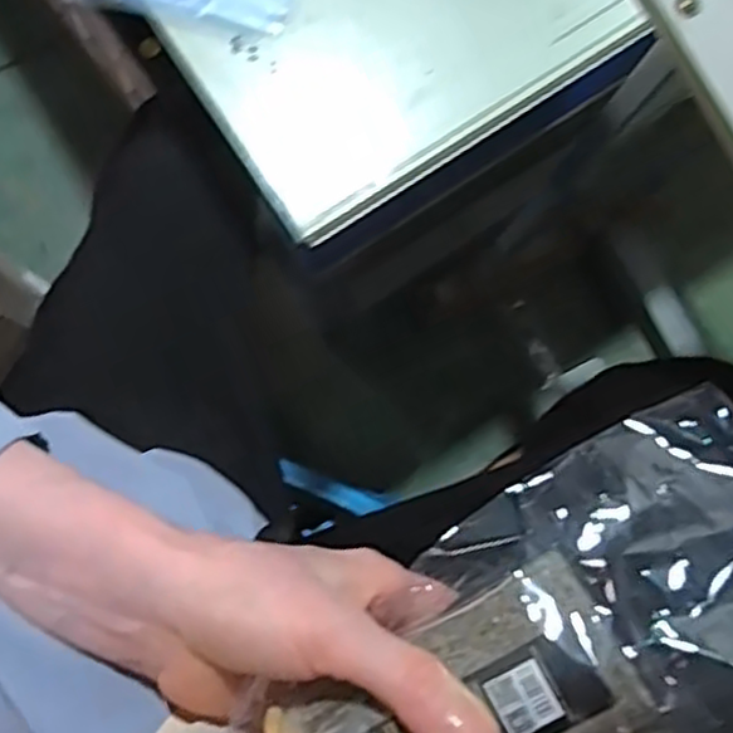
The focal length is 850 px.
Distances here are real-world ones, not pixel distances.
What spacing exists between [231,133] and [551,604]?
36.6 centimetres

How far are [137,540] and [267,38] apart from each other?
1.214 ft

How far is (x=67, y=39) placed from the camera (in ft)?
3.772

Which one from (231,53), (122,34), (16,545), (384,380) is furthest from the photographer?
(384,380)

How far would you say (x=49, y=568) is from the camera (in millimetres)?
328

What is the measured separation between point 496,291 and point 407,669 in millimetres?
863

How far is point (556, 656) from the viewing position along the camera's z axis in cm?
30.2

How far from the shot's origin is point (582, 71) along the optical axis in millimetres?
566

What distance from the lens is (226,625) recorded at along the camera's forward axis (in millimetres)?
308

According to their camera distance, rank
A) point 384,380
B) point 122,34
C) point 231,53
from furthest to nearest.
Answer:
1. point 384,380
2. point 122,34
3. point 231,53

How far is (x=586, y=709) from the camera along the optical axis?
30.0cm

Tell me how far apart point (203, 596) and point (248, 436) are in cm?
56.6

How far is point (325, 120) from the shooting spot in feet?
1.825

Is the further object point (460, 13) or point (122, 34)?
point (122, 34)

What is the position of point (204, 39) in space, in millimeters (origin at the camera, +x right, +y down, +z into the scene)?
(-110, -223, 551)

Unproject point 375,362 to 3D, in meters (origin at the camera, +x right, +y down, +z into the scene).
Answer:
(0.010, -0.009, 1.137)

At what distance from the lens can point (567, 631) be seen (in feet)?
0.996

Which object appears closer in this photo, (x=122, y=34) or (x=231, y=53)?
(x=231, y=53)

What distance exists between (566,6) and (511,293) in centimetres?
57.5

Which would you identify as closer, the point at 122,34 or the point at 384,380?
the point at 122,34

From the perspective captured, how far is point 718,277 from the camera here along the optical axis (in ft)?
3.704

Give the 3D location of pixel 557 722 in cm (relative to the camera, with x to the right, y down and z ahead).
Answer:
(6.2, 11.6, 30.1)

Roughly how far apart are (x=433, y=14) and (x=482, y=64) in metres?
0.049
